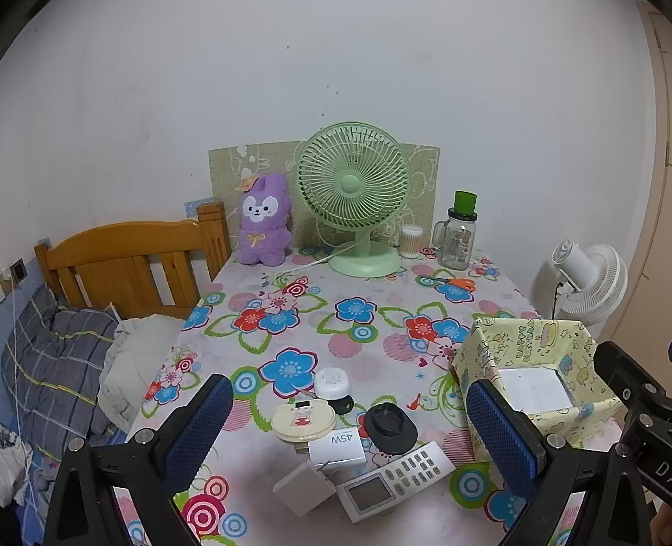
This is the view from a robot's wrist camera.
Depth-wise, of the spot at (397,319) and the spot at (239,129), the nearer is the spot at (397,319).
Relative to the camera, the spot at (299,280) sits at a depth of 61 cm.
Comparing the spot at (120,192) and the spot at (437,449), the more distant object is the spot at (120,192).
